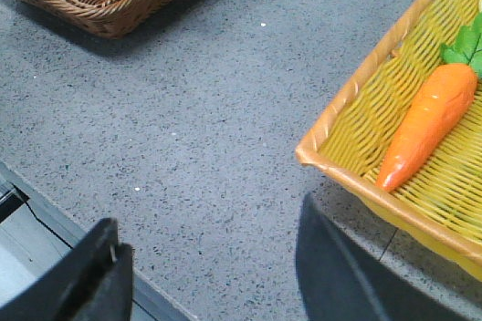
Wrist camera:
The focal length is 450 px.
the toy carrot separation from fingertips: 30 cm.
